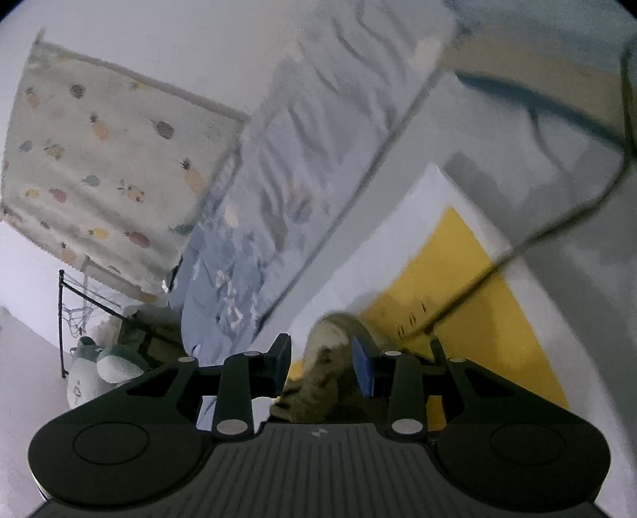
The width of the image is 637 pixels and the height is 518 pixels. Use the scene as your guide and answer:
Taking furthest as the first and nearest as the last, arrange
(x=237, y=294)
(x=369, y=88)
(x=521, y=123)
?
(x=237, y=294) > (x=369, y=88) > (x=521, y=123)

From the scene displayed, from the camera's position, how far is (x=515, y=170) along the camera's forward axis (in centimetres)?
20.5

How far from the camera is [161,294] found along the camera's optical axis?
1.44 m

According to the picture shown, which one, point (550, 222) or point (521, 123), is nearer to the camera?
point (550, 222)

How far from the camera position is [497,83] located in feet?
0.69

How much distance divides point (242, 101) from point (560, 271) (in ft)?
4.00

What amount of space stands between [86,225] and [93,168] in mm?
321

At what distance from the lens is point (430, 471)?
0.132ft

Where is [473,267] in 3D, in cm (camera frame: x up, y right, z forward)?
(0.2, 11.0, 19.1)

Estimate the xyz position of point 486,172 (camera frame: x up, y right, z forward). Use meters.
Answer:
(0.092, 0.159, 0.239)

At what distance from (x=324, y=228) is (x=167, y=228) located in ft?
3.44

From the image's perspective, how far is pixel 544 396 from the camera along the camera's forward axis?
0.357 feet

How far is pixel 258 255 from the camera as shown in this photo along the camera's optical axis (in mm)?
759

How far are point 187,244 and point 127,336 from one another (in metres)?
0.65

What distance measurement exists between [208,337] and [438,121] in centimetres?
94.5

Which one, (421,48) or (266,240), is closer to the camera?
(421,48)

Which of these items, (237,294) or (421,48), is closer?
(421,48)

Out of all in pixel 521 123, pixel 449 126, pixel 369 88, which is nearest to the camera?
pixel 521 123

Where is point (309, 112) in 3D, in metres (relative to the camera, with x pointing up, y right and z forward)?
(0.390, -0.021, 0.664)

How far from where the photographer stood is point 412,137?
405 mm

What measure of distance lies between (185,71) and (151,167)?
45.1 cm

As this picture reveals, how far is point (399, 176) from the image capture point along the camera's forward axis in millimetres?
394

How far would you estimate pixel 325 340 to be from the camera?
0.28 metres
